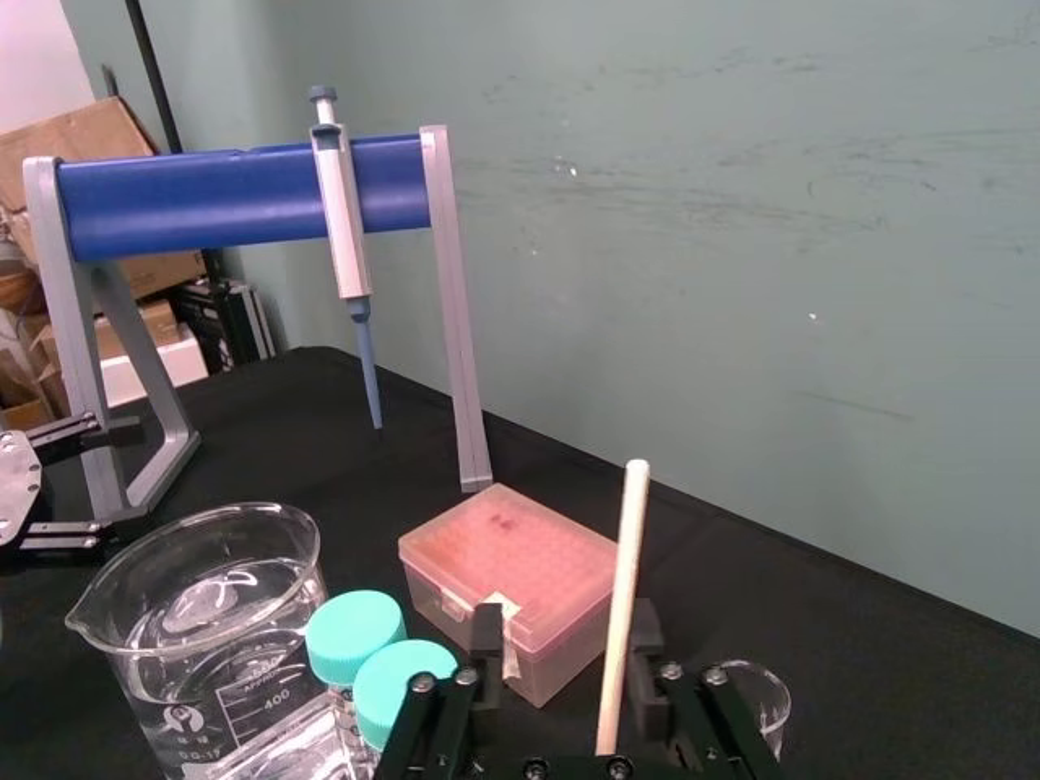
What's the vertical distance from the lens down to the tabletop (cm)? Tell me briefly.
The camera is 28.8cm above the tabletop.
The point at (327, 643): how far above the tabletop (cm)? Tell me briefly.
The point at (327, 643) is 12.5cm above the tabletop.
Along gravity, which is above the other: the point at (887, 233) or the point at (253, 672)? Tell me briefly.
Of the point at (887, 233) and the point at (253, 672), the point at (887, 233) is higher.
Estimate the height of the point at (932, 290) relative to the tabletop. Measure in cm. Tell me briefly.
The point at (932, 290) is 10.7cm above the tabletop.
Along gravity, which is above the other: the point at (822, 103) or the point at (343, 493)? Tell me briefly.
The one that's higher is the point at (822, 103).
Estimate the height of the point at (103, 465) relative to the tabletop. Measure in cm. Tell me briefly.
Relative to the tabletop, the height of the point at (103, 465) is 6.5cm.
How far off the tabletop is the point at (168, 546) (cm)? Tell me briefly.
Measured up from the tabletop, the point at (168, 546) is at 11.5cm.
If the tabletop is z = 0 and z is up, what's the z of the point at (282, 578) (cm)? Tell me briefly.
Relative to the tabletop, the height of the point at (282, 578) is 9.7cm.
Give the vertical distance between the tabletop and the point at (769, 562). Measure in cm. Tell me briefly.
Measured up from the tabletop, the point at (769, 562) is at 0.0cm.
